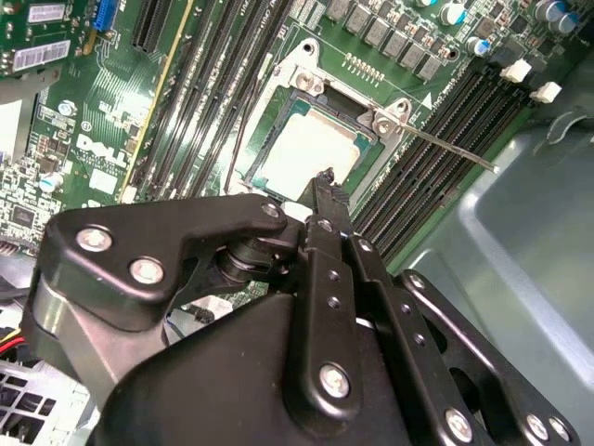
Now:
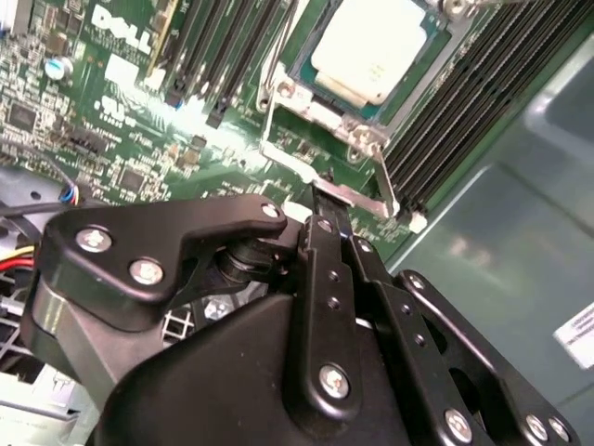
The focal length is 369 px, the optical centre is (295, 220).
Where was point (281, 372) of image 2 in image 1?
on the gripper
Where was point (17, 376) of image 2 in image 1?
[19, 438]
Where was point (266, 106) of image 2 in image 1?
hidden
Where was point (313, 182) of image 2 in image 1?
hidden
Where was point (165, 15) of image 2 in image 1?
[136, 139]
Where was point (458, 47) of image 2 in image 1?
[392, 154]
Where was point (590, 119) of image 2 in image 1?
[503, 224]
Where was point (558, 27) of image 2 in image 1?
[477, 139]
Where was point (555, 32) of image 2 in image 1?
[476, 143]
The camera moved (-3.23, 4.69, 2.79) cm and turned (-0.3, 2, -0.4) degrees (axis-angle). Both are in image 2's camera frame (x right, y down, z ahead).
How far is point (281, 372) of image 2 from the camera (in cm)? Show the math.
In image 1: it moves with the camera, so can't triangulate
Depth ≈ 7.0 cm
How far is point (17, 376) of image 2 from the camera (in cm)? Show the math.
In image 1: (19, 438)
Lens distortion: small
With the camera's turn undone = (19, 438) rotated by (0.3, -2, 0.4) degrees = (-2, 439)
Disparity in y = 439 − 376 = 63 px
Pixels from centre = 439 − 220 = 219 px
Depth = (focal length × move down − pixels from centre × move ahead) / disparity = (369 × 4.69 − 219 × 2.79) / 63 = (1730.61 − 611.01) / 63 = 1119.6 / 63 = 17.8 cm
